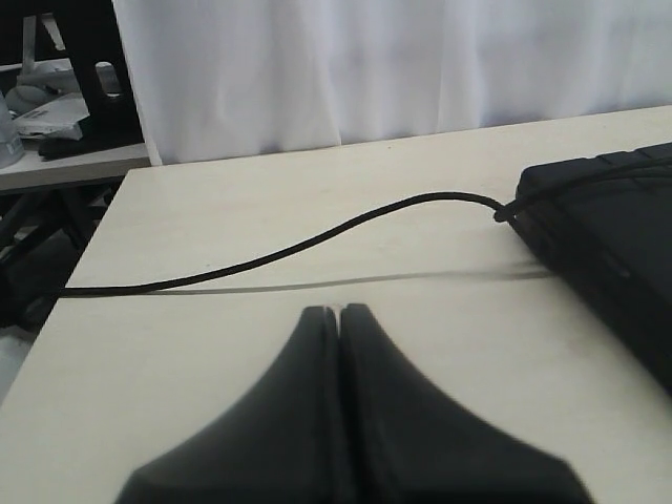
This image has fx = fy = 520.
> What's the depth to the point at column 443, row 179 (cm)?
Maybe 59 cm.
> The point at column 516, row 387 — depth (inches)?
It's 13 in away.
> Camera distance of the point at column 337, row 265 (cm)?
47 cm or so.
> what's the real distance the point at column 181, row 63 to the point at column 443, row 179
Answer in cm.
They're about 34 cm apart.
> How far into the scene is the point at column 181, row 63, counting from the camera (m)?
Roughly 0.62 m.
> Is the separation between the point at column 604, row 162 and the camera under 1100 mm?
yep
